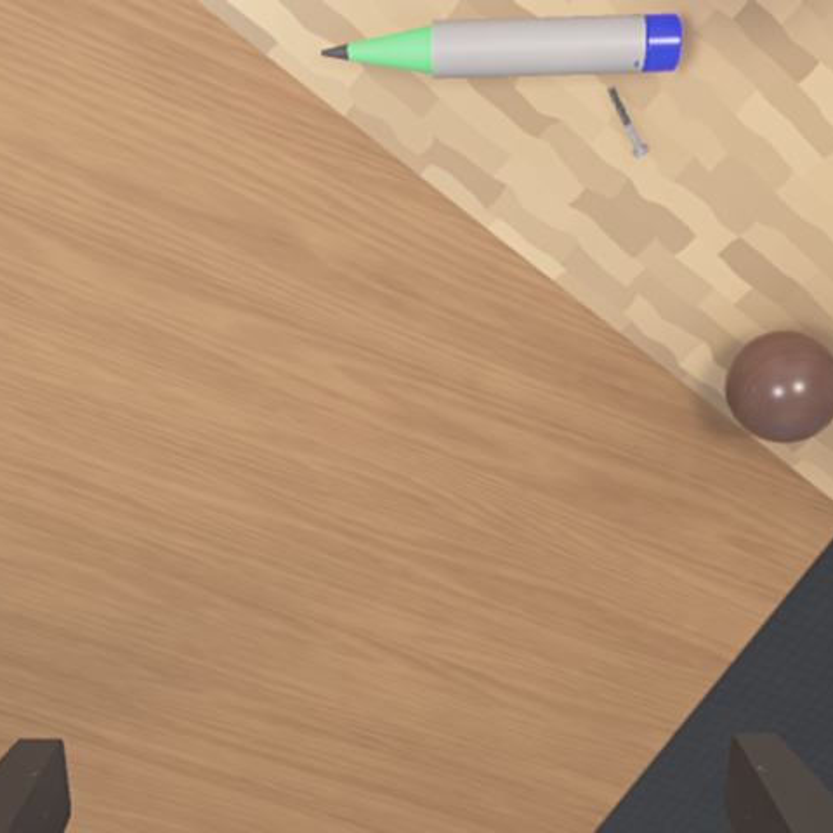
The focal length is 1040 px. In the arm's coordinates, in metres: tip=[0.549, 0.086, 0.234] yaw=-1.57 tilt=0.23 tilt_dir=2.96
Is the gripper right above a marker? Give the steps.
Marker: at (526, 45)
Spot straight below the gripper: (426, 202)
Gap right in the picture ≈ 0.032 m
Gap up in the picture ≈ 0.059 m
Picture right, in the arm's axes = (cos(yaw), sin(yaw)) = (cos(-1.57), sin(-1.57)) = (0.001, -1.000)
Picture up, in the arm's axes = (-sin(yaw), cos(yaw)) = (1.000, 0.001)
Move = gap right × picture right + gap up × picture up = 0.032 × (0.001, -1.000) + 0.059 × (1.000, 0.001) = (0.059, -0.032) m
Target = tip + move = (0.549, 0.086) + (0.059, -0.032) = (0.608, 0.054) m
Distance to move = √(0.059² + (-0.032)²) = 0.067 m
Lined up (within 0.02 m)? 0.067 ≥ 0.02, so no
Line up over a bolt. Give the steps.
Bolt: at (627, 124)
Spot straight below the gripper: (426, 202)
Gap right in the picture ≈ 0.069 m
Gap up in the picture ≈ 0.031 m
Picture right, in the arm's axes = (cos(yaw), sin(yaw)) = (cos(-1.57), sin(-1.57)) = (0.001, -1.000)
Picture up, in the arm's axes = (-sin(yaw), cos(yaw)) = (1.000, 0.001)
Move = gap right × picture right + gap up × picture up = 0.069 × (0.001, -1.000) + 0.031 × (1.000, 0.001) = (0.031, -0.069) m
Target = tip + move = (0.549, 0.086) + (0.031, -0.069) = (0.580, 0.017) m
Distance to move = √(0.031² + (-0.069)²) = 0.076 m
Lined up before the move (within 0.02 m)? 0.076 ≥ 0.02, so no
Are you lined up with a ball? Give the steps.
Ball: at (785, 386)
Spot straight below the gripper: (426, 202)
Gap right in the picture ≈ 0.130 m
Gap up in the picture ≈ -0.052 m
Picture right, in the arm's axes = (cos(yaw), sin(yaw)) = (cos(-1.57), sin(-1.57)) = (0.001, -1.000)
Picture up, in the arm's axes = (-sin(yaw), cos(yaw)) = (1.000, 0.001)
Move = gap right × picture right + gap up × picture up = 0.130 × (0.001, -1.000) + (-0.052) × (1.000, 0.001) = (-0.052, -0.130) m
Target = tip + move = (0.549, 0.086) + (-0.052, -0.130) = (0.497, -0.044) m
Distance to move = √((-0.052)² + (-0.130)²) = 0.140 m
Lined up (within 0.02 m)? 0.140 ≥ 0.02, so no
